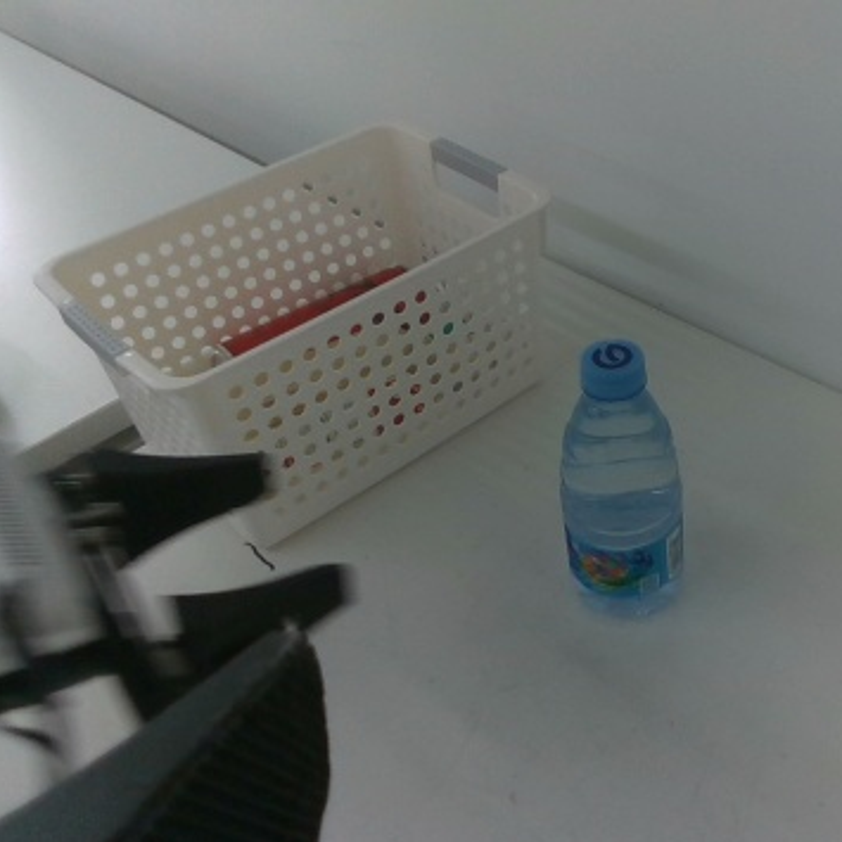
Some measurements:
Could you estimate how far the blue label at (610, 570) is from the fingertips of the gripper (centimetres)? My estimate: 45.0 centimeters.
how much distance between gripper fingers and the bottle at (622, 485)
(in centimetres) roughly 41.4 centimeters
